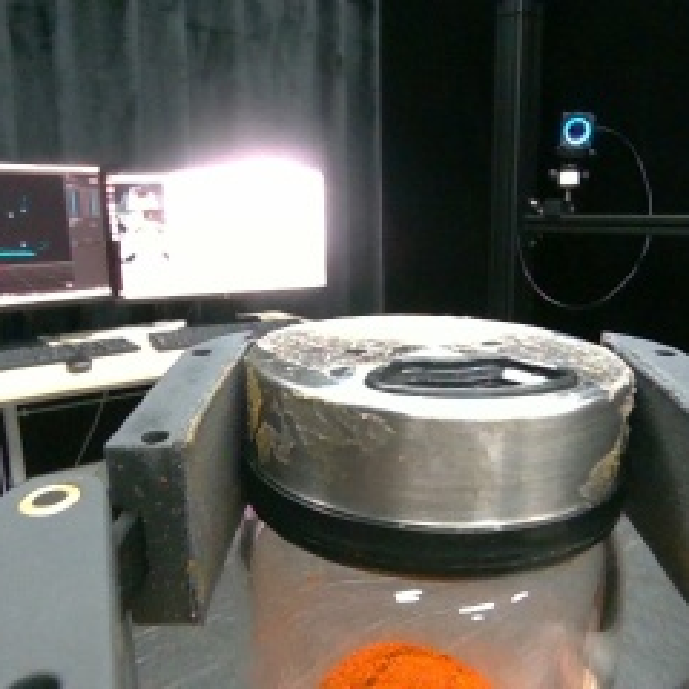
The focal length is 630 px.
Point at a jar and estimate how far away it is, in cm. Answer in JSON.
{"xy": [437, 423], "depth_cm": 7.2}
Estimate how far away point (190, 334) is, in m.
1.598
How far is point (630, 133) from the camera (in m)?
1.232
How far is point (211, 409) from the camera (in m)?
0.083
